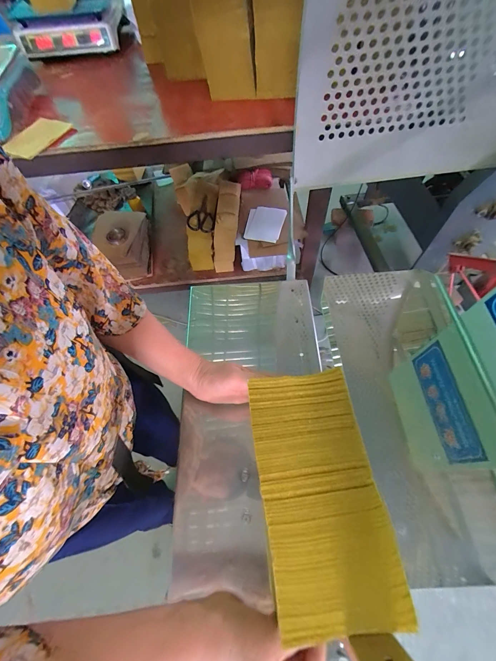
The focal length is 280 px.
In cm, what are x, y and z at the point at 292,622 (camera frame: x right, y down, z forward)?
(3.9, 25.3, 23.9)

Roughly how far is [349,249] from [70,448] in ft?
5.51

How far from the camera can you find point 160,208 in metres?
1.39

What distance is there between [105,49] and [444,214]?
51.09 inches

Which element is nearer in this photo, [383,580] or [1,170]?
[1,170]

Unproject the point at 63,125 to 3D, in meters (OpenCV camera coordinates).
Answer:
(-0.452, -0.500, 0.675)

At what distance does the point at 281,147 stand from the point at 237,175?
0.44m

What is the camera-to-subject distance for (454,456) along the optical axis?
22.15 inches

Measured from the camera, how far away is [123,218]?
3.677 ft

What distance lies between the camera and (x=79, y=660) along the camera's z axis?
0.23 m

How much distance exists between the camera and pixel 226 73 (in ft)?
2.19

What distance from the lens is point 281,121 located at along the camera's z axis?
68.6cm

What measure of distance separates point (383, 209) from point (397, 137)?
1.19m

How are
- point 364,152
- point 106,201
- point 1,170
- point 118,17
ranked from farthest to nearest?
point 106,201, point 118,17, point 364,152, point 1,170

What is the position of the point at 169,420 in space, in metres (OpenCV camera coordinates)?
(-0.199, 0.229, 0.700)

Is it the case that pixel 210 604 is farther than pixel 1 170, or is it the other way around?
pixel 210 604

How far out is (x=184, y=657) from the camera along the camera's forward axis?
9.63 inches

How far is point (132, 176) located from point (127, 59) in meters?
0.51

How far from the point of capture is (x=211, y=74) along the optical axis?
0.69m

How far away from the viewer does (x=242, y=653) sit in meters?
0.25

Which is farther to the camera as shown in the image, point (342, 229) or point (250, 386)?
point (342, 229)

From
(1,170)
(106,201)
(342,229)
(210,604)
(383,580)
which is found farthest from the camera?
(342,229)

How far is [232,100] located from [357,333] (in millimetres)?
915
